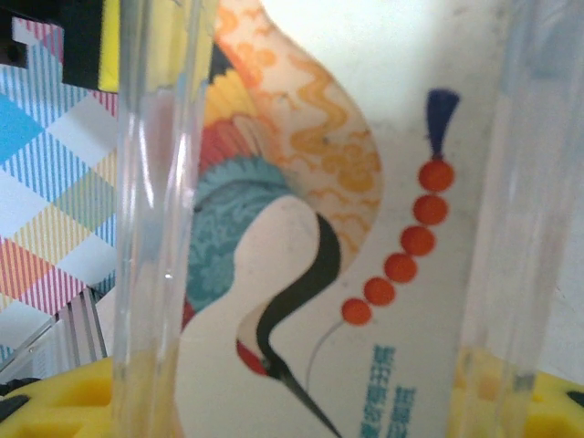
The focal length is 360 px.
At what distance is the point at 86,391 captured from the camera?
0.065 m

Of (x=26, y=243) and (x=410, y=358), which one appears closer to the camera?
(x=410, y=358)

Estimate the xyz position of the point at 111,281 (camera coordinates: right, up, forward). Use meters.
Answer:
(-0.353, -0.123, 0.715)

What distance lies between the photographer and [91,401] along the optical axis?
64 millimetres

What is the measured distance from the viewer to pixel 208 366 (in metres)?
0.052

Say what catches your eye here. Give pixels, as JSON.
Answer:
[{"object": "clear crane-labelled bottle", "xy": [310, 236]}]

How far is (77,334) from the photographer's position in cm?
61.3

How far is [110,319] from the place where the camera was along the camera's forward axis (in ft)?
1.947

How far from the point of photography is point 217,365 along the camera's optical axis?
0.169 feet

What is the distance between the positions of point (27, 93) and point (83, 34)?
1.653 feet

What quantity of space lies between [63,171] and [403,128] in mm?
662

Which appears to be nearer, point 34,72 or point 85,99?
point 34,72

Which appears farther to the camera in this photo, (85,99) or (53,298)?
(53,298)

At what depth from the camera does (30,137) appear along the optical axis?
53.9 cm

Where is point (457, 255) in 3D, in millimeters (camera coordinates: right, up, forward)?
(23, -5, 48)

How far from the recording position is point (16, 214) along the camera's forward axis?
22.54 inches

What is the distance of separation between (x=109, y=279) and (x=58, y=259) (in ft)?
0.332

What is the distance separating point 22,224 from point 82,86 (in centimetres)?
58.0
